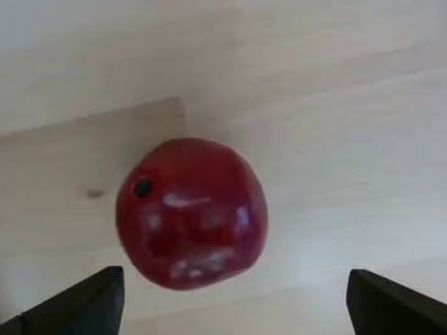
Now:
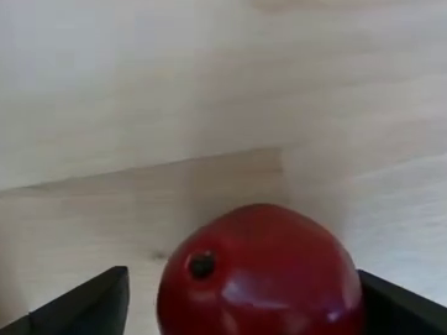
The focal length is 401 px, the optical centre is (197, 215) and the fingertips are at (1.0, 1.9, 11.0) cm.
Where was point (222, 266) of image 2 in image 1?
[159, 184]
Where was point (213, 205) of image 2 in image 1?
[131, 147]
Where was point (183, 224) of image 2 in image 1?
[109, 164]
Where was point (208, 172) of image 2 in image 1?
[124, 120]
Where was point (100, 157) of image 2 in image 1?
[35, 113]
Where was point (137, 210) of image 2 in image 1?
[69, 156]
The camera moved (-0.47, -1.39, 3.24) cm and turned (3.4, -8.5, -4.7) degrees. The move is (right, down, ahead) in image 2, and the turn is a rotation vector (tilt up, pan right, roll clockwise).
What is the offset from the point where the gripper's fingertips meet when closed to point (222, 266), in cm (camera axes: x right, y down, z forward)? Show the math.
Match in image 1: (159, 184)
Lens distortion: small
Corrected for the turn = (159, 184) rotated by (-3.4, 8.5, 4.7) degrees = (220, 207)
Parallax in y = 207 - 266 = -59 px
Pixels from centre = 207 - 215 = -8 px
Depth = (focal length * move down - pixels from centre * move ahead) / parallax = (401 * (-1.39) - (-8) * 3.24) / (-59) = (-557.39 - (-25.92)) / (-59) = -531.47 / (-59) = 9.0 cm
Right of the camera = (x - centre x) * depth / focal length = (222 - 197) * 9.0 / 401 = 0.6 cm
Down from the camera = (y - centre y) * depth / focal length = (266 - 215) * 9.0 / 401 = 1.1 cm
From the fingertips = (right, down, depth) - fingertips = (0.6, 1.1, 9.0) - (1.0, 1.9, 11.0) = (-0.4, -0.8, -2.0) cm
Between the fingers? maybe
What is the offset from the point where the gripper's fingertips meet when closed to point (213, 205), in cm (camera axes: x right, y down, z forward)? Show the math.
Match in image 1: (131, 147)
Lens distortion: small
Corrected for the turn = (131, 147) rotated by (-3.4, 8.5, 4.7) degrees = (196, 169)
Parallax in y = 169 - 205 = -36 px
Pixels from centre = 169 - 215 = -46 px
Depth = (focal length * move down - pixels from centre * move ahead) / parallax = (401 * (-1.39) - (-46) * 3.24) / (-36) = (-557.39 - (-149.04)) / (-36) = -408.35 / (-36) = 11.3 cm
Right of the camera = (x - centre x) * depth / focal length = (213 - 197) * 11.3 / 401 = 0.5 cm
Down from the camera = (y - centre y) * depth / focal length = (205 - 215) * 11.3 / 401 = -0.3 cm
From the fingertips = (right, down, depth) - fingertips = (0.5, -0.3, 11.3) - (1.0, 1.9, 11.0) = (-0.5, -2.2, 0.3) cm
Between the fingers? no
